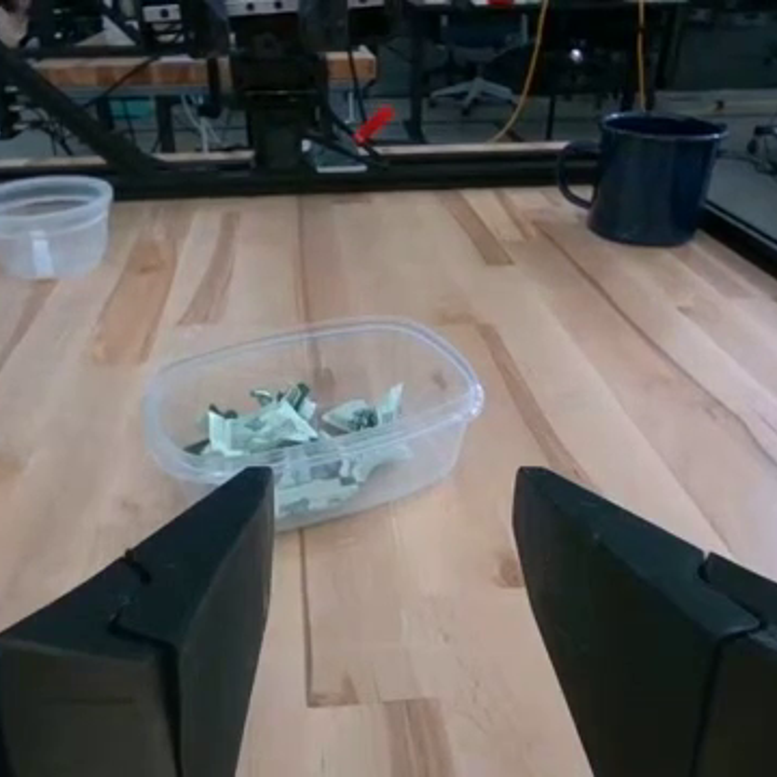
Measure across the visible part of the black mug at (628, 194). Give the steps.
Physical size ≈ 11.0 cm
Endpoints: (616, 241), (650, 116)
Apparent size = √((650 - 616)² + (241 - 116)²) = 130 px
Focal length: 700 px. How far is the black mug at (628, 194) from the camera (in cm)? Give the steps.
Distance = focal length · physical size / apparent size = 700 · 11.0 / 130 = 59.2 cm
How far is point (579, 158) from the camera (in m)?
0.72
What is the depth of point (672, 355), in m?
0.42
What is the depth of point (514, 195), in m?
0.69
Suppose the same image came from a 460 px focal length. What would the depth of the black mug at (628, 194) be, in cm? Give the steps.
Distance = focal length · physical size / apparent size = 460 · 11.0 / 130 = 38.9 cm
